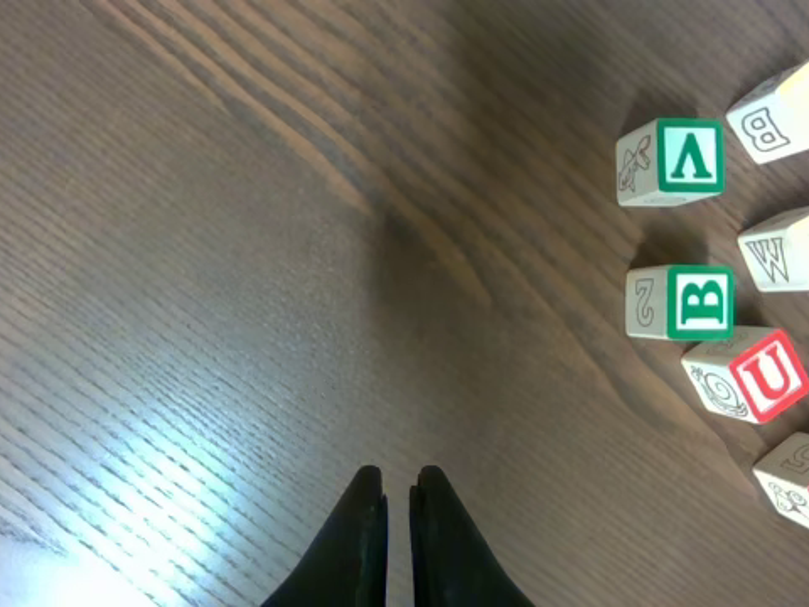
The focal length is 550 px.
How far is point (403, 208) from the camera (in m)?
0.235
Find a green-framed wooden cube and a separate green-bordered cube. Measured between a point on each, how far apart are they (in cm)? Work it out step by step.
Green-framed wooden cube: pixel (671, 152), depth ≈ 22.0 cm
Separate green-bordered cube: pixel (701, 295), depth ≈ 22.1 cm
Gap in the image plane ≈ 5.9 cm
Depth gap = 22.1 − 22.0 = 0.1 cm
Straight-line distance = √(gap in the image plane² + depth gap²) = √(5.9² + 0.1²) = 5.9 cm
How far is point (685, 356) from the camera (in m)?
0.250
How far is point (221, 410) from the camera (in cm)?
22.4
